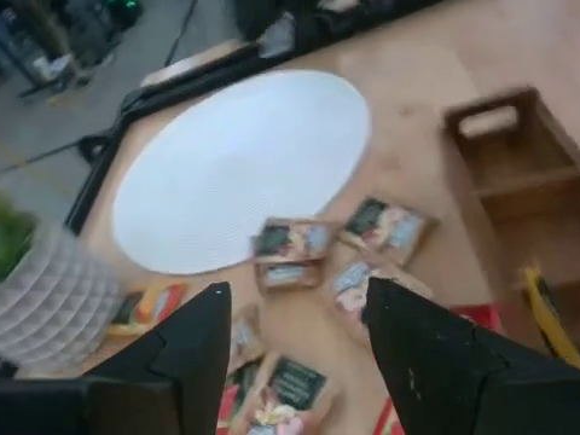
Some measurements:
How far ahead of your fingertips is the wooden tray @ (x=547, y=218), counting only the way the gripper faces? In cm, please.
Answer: Approx. 18.0 centimetres.
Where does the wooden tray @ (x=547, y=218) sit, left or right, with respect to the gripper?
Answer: It's right for the wooden tray @ (x=547, y=218).
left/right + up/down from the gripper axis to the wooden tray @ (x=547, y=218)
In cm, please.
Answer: Shift 20.6 centimetres to the right and 4.1 centimetres down.
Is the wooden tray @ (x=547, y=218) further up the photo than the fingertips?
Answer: Yes.
